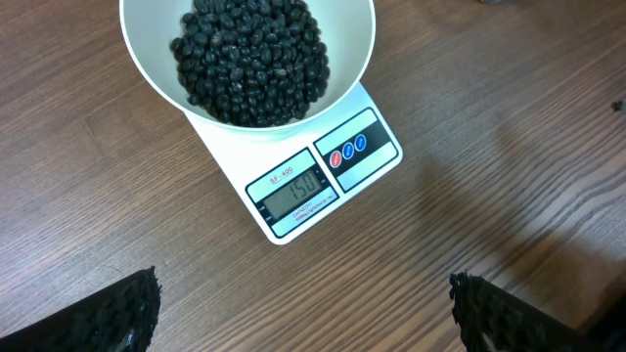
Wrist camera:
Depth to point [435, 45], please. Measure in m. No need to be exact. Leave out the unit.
0.35
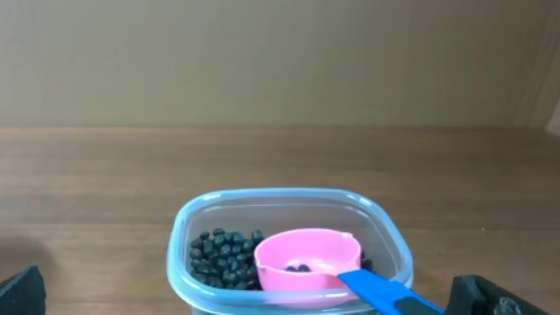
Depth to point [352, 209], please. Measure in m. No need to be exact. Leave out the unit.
0.35
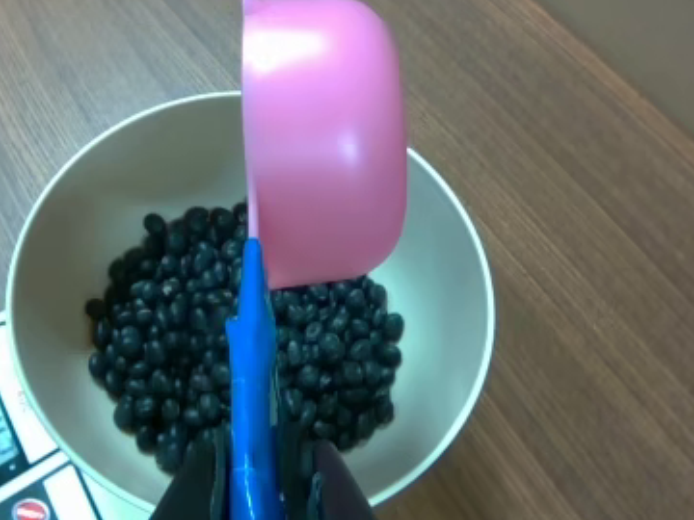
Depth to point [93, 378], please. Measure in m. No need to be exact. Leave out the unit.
0.24
